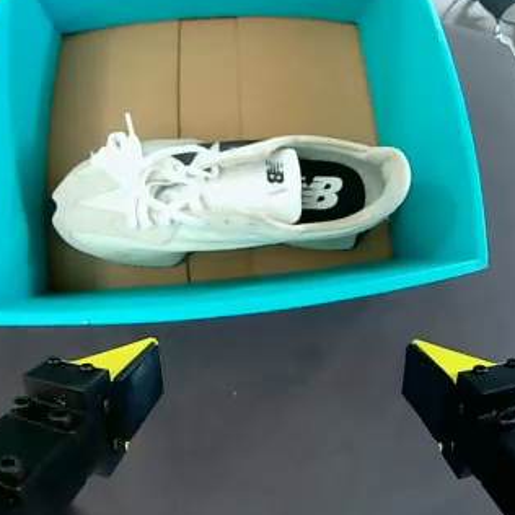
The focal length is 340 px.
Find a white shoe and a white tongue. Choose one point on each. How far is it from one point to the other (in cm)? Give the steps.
White shoe: at (144, 204), depth ~ 22.3 cm
White tongue: at (259, 186), depth ~ 22.7 cm
Offset across the image ~ 8.1 cm
Depth offset = 22.7 - 22.3 = 0.4 cm
Straight-line distance = sqrt(offset across the image**2 + depth offset**2) = sqrt(8.1**2 + 0.4**2) = 8.1 cm
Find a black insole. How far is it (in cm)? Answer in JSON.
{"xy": [333, 188], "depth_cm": 27.6}
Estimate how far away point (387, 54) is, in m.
0.317
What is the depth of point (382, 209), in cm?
23.6
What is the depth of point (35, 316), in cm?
15.6
